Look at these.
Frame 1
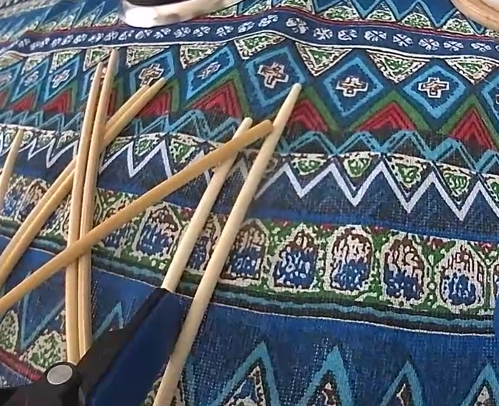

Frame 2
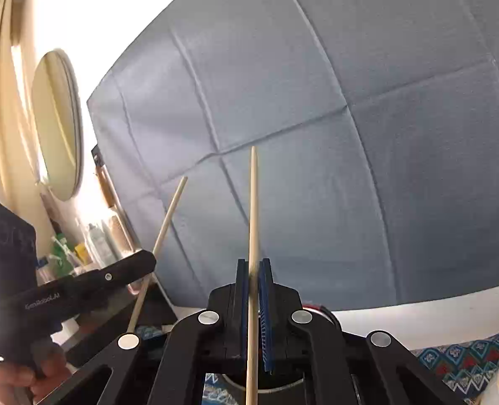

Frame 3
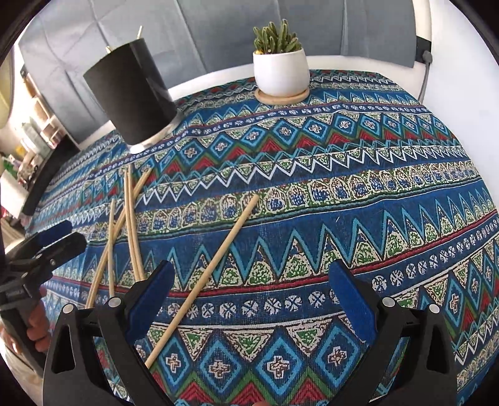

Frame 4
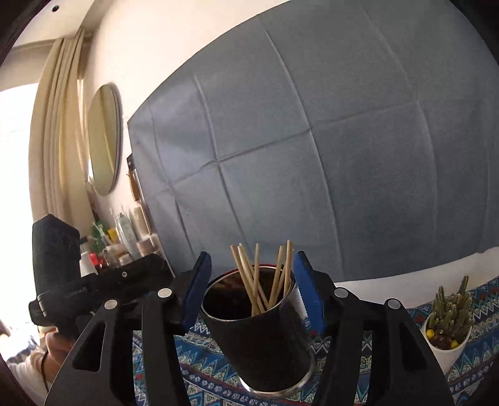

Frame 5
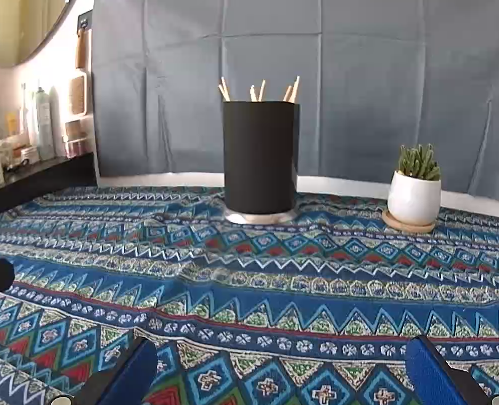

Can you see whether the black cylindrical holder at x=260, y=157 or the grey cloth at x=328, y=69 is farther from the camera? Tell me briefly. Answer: The grey cloth is deeper.
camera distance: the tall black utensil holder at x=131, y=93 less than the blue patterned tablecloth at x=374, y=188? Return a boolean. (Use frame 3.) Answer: False
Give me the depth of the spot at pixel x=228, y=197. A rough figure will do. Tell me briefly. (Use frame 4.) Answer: Its depth is about 42 cm.
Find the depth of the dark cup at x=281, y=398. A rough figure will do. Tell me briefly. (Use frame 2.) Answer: 13 cm.
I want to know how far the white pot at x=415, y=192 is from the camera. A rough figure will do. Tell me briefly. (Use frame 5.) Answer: Approximately 38 cm.
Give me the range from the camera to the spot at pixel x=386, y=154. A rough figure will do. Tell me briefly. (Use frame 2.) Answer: Maybe 28 cm.
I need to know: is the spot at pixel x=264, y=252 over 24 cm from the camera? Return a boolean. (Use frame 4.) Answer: True
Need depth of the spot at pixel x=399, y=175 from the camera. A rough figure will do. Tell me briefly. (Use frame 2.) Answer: It's roughly 28 cm from the lens.
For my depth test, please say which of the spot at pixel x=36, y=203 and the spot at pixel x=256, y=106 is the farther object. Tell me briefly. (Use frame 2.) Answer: It's the spot at pixel x=36, y=203.
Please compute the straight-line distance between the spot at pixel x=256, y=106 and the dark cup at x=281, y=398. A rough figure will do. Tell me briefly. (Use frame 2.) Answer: About 34 cm, straight-line.
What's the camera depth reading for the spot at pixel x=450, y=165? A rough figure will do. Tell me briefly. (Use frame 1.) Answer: About 13 cm.
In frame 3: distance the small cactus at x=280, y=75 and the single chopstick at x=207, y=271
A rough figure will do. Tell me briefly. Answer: Roughly 24 cm in a straight line.
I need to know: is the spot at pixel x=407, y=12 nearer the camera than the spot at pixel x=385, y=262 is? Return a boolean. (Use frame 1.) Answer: False
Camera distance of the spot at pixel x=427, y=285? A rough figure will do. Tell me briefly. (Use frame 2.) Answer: Its depth is about 30 cm.
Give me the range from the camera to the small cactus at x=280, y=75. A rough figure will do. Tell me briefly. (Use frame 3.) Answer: Close to 20 cm.
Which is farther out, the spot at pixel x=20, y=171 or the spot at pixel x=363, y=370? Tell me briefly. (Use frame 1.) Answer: Farther: the spot at pixel x=20, y=171
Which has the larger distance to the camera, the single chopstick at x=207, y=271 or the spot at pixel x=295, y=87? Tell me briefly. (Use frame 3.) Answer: It would be the spot at pixel x=295, y=87.
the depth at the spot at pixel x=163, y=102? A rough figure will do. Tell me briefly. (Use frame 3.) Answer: Roughly 24 cm from the viewpoint.
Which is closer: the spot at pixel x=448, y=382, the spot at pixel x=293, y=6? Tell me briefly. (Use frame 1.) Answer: That's the spot at pixel x=448, y=382.
